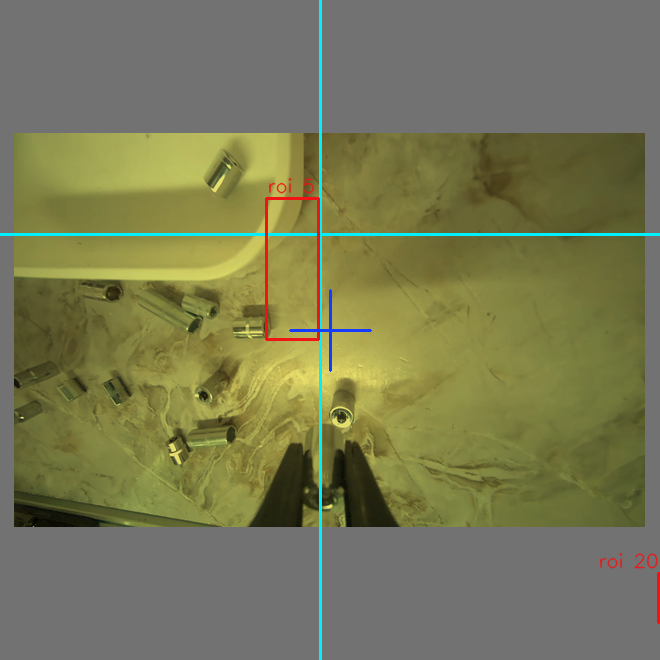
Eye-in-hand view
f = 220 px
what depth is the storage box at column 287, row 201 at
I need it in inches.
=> 3.7 inches
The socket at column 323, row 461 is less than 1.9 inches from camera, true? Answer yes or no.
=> no
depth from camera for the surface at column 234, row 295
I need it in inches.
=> 7.1 inches
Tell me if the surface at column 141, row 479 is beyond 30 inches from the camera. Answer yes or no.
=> no
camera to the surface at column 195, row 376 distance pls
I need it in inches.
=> 8.5 inches
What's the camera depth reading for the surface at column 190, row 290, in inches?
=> 7.4 inches
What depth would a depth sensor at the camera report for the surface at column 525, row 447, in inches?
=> 6.9 inches
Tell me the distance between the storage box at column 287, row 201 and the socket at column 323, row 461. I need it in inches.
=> 3.9 inches
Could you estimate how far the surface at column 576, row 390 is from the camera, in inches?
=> 6.1 inches
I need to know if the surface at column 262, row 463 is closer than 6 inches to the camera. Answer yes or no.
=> no
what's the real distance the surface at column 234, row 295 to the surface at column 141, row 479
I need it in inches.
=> 11.1 inches
